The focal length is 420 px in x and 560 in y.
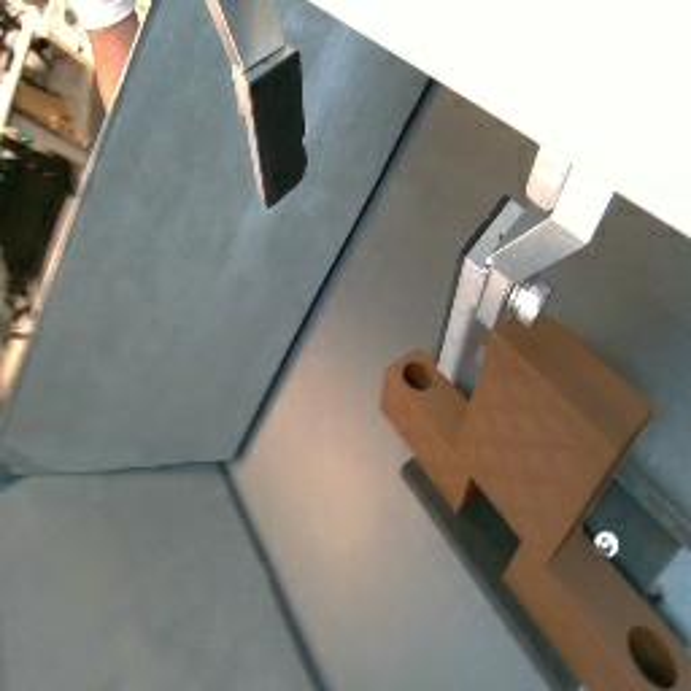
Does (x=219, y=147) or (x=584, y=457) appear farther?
(x=219, y=147)

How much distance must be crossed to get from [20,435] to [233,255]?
0.827ft

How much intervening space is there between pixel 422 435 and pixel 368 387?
0.085m

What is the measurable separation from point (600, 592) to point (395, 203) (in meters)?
0.240

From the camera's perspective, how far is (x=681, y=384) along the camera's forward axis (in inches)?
8.61

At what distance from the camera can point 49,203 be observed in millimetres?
3038

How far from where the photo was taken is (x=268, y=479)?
383 mm

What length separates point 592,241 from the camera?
253mm

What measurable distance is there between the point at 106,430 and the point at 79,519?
64mm

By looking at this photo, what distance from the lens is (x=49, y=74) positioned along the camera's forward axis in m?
3.007

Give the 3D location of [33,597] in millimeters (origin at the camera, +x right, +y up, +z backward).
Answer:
(-252, -157, -345)

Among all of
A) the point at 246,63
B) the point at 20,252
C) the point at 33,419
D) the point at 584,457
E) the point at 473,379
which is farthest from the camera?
the point at 20,252

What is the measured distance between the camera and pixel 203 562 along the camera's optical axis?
1.199 feet

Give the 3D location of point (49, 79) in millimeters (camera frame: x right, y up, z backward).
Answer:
(-2063, 1429, -2989)

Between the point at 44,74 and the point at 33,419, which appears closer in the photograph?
the point at 33,419

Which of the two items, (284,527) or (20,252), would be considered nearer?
(284,527)

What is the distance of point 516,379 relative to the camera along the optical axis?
183 millimetres

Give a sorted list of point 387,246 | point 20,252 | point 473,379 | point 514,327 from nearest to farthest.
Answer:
point 514,327
point 473,379
point 387,246
point 20,252

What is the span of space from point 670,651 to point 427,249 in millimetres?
221

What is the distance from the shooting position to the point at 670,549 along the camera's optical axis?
208mm

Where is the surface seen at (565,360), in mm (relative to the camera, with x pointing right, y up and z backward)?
(97, -5, -179)

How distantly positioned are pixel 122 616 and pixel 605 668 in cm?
33.8

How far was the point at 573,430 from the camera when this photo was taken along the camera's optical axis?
6.55 inches
